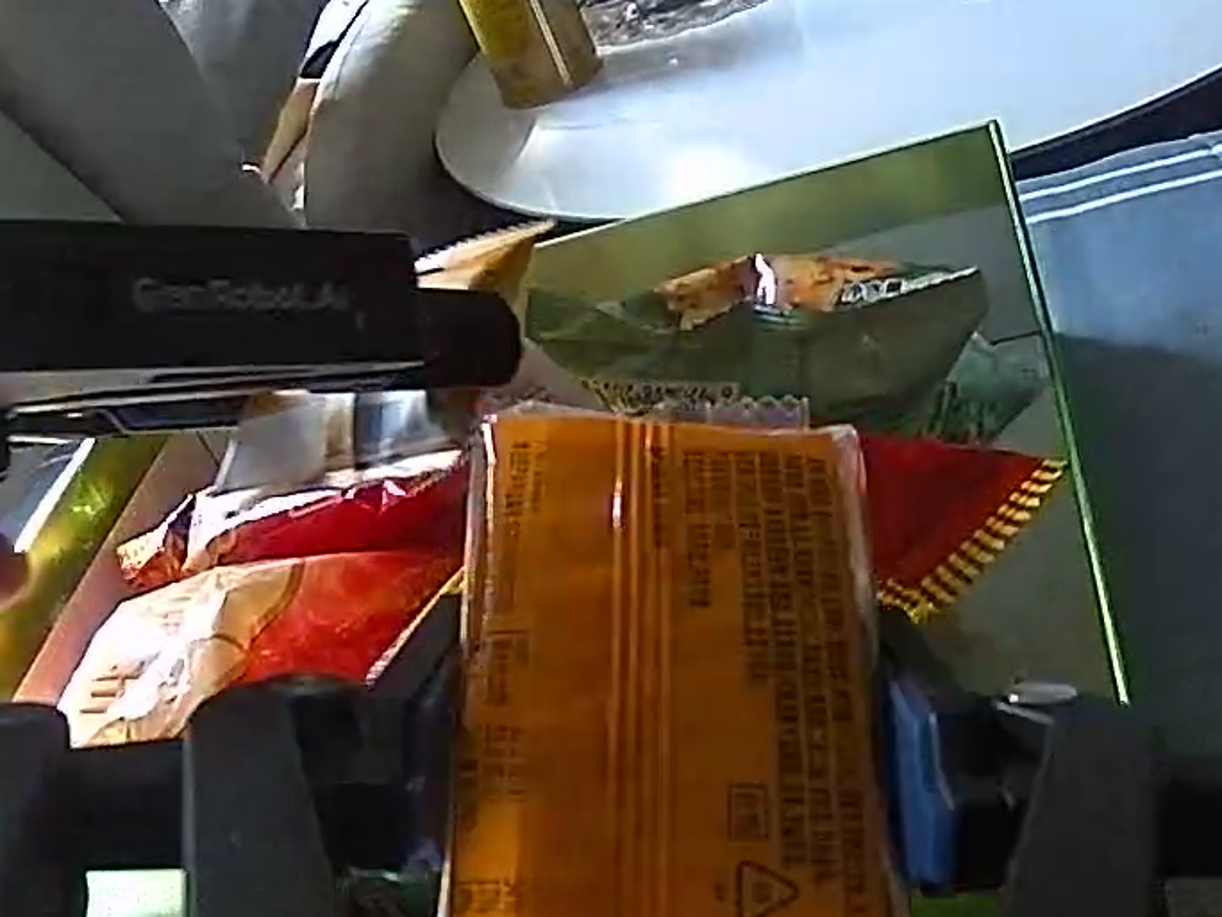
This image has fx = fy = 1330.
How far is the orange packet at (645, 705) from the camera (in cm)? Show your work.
Real span ≈ 3.6 cm
Endpoints: (461, 697), (873, 717)
Span in pixels = √((873 − 461)² + (717 − 697)²) = 412 px
Distance from the camera = focal length × real span ÷ span in pixels = 1330 × 3.6 ÷ 412 = 11.6 cm
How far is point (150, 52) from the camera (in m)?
0.645
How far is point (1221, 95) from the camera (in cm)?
65.2
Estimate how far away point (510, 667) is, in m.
0.113
